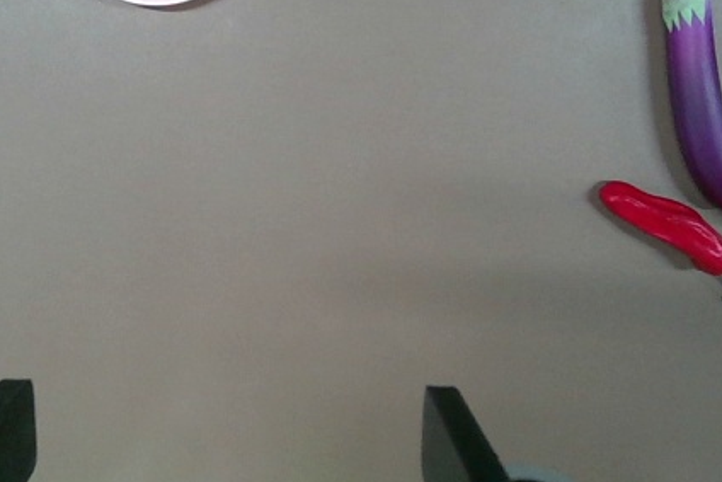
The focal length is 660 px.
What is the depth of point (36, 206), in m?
0.660
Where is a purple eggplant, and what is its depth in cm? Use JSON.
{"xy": [705, 142], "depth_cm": 59.6}
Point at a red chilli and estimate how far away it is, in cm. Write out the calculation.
Location: (671, 222)
Opposite edges: (669, 244), (694, 212)
Size in pixels = √((694 − 669)² + (244 − 212)²) = 41 px
Actual size ≈ 3.7 cm
Depth = focal length × actual size / size in pixels = 660 × 3.7 / 41 = 59.6 cm
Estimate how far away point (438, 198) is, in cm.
63.9
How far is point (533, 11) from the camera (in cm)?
60.7
